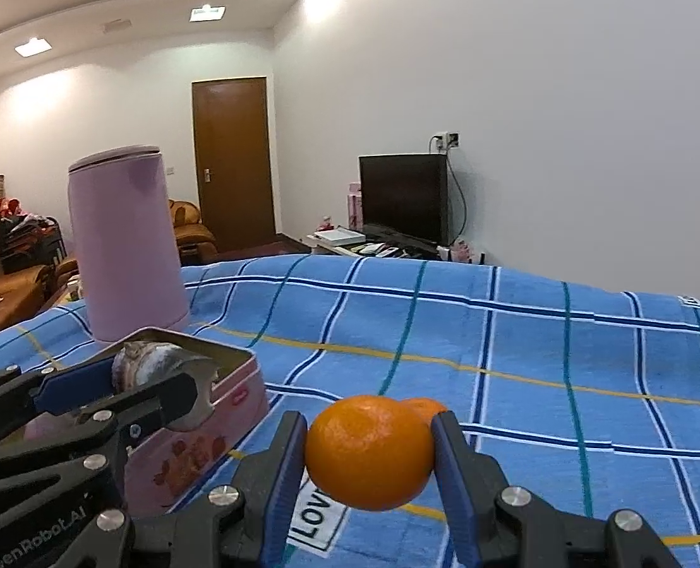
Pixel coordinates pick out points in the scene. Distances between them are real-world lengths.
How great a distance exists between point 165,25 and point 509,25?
3796mm

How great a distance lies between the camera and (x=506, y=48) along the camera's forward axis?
1.357 m

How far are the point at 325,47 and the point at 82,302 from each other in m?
3.089

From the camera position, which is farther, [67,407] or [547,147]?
[547,147]

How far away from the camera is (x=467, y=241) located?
182.9 centimetres

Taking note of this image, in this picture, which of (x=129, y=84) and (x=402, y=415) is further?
(x=129, y=84)

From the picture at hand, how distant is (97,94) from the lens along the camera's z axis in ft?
10.800

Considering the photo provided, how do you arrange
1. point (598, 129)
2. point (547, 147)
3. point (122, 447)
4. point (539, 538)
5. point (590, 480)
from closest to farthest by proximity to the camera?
point (539, 538) < point (122, 447) < point (590, 480) < point (598, 129) < point (547, 147)

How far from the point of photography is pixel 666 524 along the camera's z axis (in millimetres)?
131

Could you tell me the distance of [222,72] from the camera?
3913 millimetres

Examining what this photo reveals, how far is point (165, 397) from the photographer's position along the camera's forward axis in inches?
5.34

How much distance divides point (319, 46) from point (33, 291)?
3.125m

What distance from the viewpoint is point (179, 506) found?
0.624 feet

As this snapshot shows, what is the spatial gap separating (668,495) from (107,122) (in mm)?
4814

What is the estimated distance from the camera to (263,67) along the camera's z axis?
4.108 meters

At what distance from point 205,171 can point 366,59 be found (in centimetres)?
253.5

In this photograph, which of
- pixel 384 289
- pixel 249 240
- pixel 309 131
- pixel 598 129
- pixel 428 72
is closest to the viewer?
pixel 384 289

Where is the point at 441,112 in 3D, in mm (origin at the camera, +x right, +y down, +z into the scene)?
(458, -895, 1831)

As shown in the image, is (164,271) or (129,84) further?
(129,84)

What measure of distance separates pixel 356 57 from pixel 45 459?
9.506ft

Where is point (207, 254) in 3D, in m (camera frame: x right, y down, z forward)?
(-1.313, -0.289, 3.417)

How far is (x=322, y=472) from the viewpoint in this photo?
0.327 feet

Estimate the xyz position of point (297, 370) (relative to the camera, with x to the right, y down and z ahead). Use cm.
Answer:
(-4.6, 7.6, 33.4)
